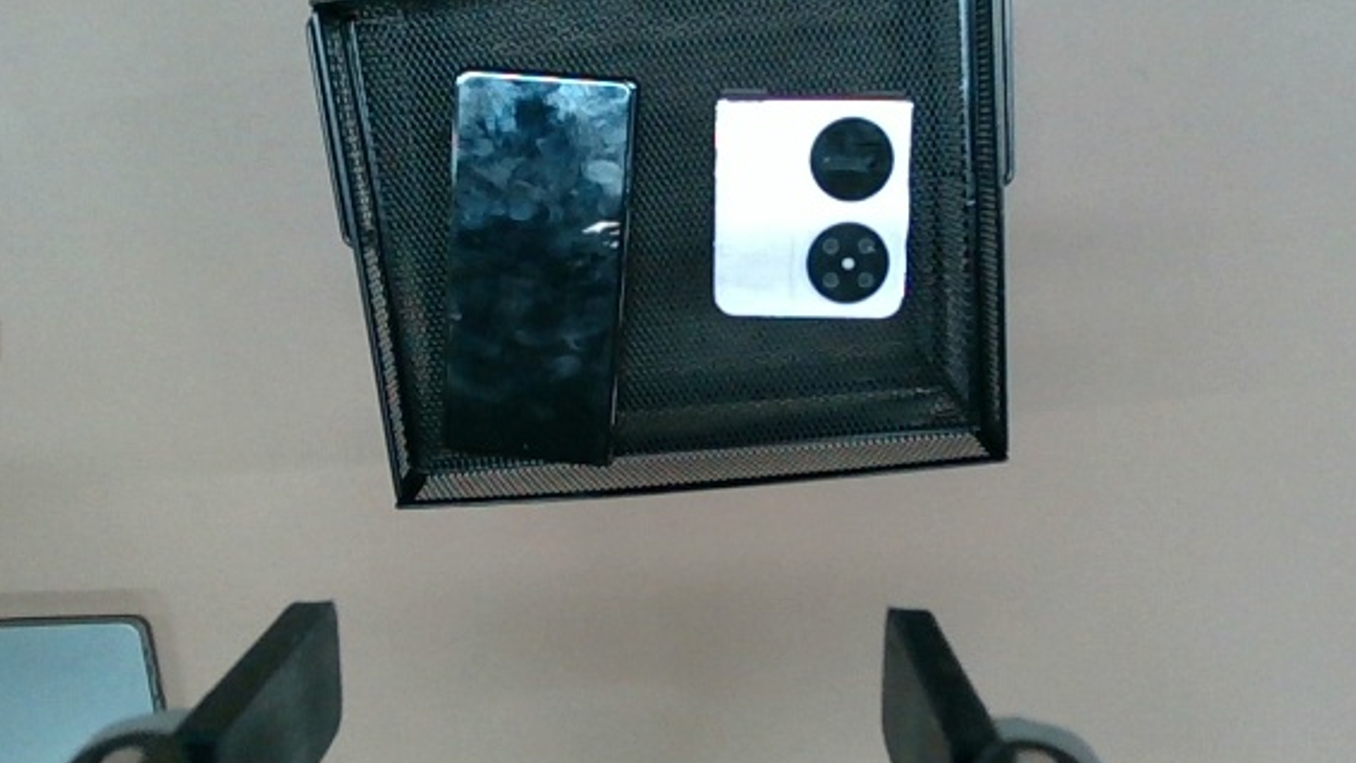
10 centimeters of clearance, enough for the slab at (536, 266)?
yes
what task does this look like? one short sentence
It looks like phones are being sorted into or out of a mesh tray.
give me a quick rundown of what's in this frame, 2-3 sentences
A black mesh tray sits on a plain beige-grey surface, with a long dark glossy phone-like device on its left and a squarish white one with two round black circles on its right. Part of another flat device with a pale blue-grey face shows at the lower left edge. Two dark gripper fingers come in from the bottom of the frame.
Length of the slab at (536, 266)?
Somewhere around 15.6 centimeters.
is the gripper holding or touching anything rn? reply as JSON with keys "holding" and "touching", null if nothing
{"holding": null, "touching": null}
